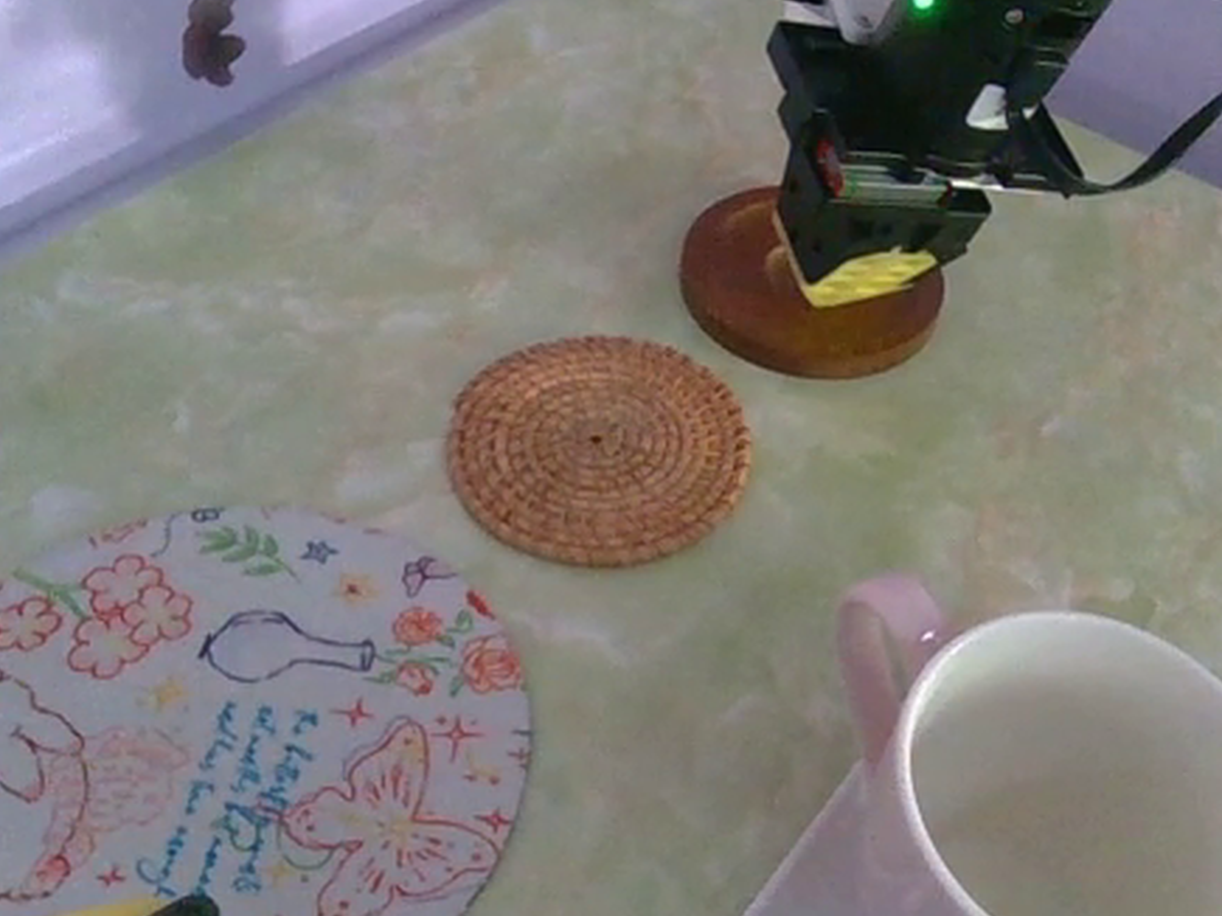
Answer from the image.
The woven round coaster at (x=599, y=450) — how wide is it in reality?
107 mm
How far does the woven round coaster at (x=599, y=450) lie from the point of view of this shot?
391 mm
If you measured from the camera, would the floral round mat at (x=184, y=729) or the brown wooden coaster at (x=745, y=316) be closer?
the floral round mat
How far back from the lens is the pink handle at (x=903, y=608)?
255 mm
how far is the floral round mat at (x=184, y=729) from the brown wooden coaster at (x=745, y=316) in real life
244 mm
